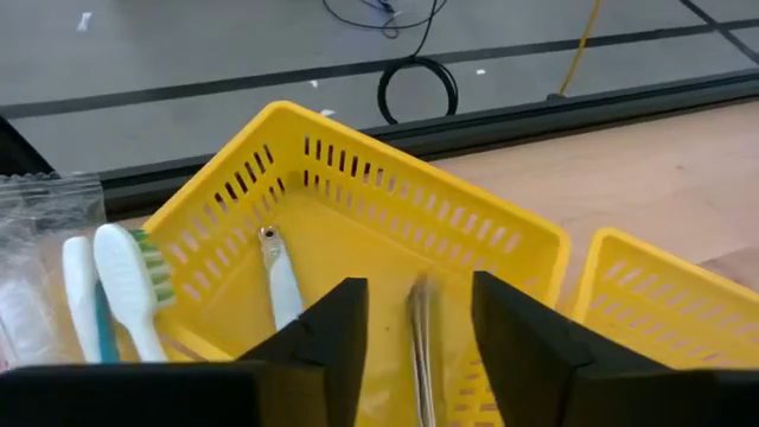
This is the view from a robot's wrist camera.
**The pale tube at (281, 285) is where the slim silvery stick at (420, 344) has to end up. Which way does it move, left or right?**
left

**Would the fingertips overshoot the level of the slim silvery stick at (420, 344) were the gripper moved 0.9 in forward along its axis? Reply YES or NO.**
NO

**Approaching the slim silvery stick at (420, 344): gripper up or down in frame?**
down

